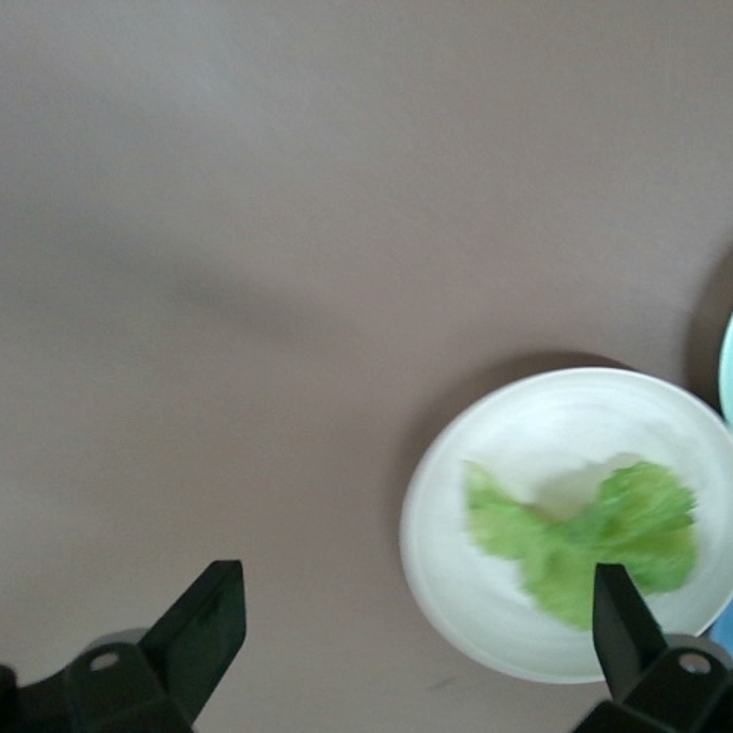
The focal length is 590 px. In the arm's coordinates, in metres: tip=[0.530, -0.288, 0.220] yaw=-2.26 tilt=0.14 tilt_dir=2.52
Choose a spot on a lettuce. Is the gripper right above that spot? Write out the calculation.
Lettuce: pixel (588, 527)
Spot straight below the gripper: (435, 390)
Gap right in the image ≈ 0.100 m
Gap up in the image ≈ -0.095 m
Image right, in the arm's axes = (cos(yaw), sin(yaw)) = (cos(-2.26), sin(-2.26)) = (-0.636, -0.772)
Image up, in the arm's axes = (-sin(yaw), cos(yaw)) = (0.772, -0.636)
Move = gap right · image right + gap up · image up = 0.100 · (-0.636, -0.772) + (-0.095) · (0.772, -0.636) = (-0.137, -0.017) m
Target = tip + move = (0.530, -0.288) + (-0.137, -0.017) = (0.393, -0.305) m
Distance to move = √((-0.137)² + (-0.017)²) = 0.138 m
Lined up (within 0.02 m)? 0.138 ≥ 0.02, so no
